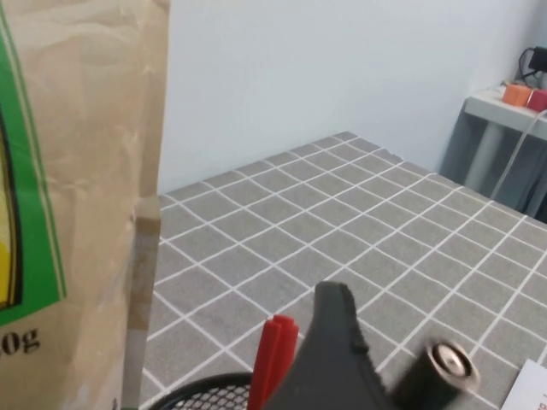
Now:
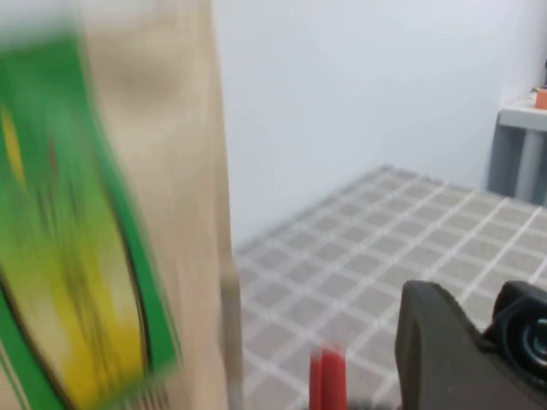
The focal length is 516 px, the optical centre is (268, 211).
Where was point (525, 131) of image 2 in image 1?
[487, 122]
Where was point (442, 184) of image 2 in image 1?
[399, 161]
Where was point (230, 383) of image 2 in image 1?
[132, 334]
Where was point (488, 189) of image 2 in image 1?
[439, 175]
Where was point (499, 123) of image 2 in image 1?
[464, 110]
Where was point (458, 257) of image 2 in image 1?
[403, 236]
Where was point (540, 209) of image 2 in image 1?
[492, 202]
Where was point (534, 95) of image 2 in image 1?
[503, 88]
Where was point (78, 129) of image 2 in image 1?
out of view
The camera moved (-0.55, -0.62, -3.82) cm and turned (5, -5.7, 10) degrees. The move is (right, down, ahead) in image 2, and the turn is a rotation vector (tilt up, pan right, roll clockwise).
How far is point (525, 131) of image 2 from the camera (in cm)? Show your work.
Same point in image 1: (487, 122)
Lens distortion: small
Corrected for the turn = (487, 122) rotated by (-5, 5.7, -10) degrees = (531, 122)
Disparity in y = 122 - 131 = -9 px, too small to triangulate
Depth ~ 111.5 cm
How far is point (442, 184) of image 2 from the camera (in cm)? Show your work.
Same point in image 1: (399, 161)
Lens distortion: small
Corrected for the turn = (399, 161) rotated by (-5, 5.7, -10) degrees = (447, 178)
Disparity in y = 178 - 184 = -6 px, too small to triangulate
Depth ~ 66.9 cm
